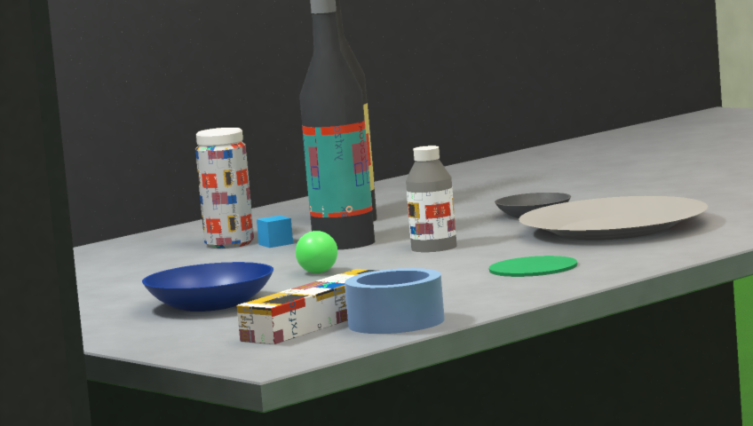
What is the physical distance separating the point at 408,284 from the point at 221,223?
0.62 m

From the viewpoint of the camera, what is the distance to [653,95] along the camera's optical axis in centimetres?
420.7

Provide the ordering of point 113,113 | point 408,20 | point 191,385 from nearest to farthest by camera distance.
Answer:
point 191,385 → point 113,113 → point 408,20

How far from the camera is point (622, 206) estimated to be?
133.43 inches

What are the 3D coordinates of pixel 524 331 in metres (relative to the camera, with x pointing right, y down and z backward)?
(0.154, 0.123, -2.873)

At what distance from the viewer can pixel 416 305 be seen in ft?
9.24

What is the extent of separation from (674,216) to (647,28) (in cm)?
91.8

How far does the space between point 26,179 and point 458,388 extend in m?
1.59

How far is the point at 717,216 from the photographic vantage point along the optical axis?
3.33 meters

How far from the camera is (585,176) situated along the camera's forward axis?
3.73 m

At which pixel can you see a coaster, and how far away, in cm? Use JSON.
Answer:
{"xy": [533, 266], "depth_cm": 309.1}

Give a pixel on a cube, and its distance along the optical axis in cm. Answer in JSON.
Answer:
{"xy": [274, 231], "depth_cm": 338.0}

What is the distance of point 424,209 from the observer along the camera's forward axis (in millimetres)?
3250

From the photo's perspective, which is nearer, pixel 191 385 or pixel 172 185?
pixel 191 385

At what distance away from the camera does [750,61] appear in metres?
7.16

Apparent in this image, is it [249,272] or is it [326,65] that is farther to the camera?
[326,65]

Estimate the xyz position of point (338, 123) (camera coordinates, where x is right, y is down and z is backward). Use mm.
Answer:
(-45, -107, -3300)

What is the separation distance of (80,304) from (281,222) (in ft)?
1.17

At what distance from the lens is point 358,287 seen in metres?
2.82
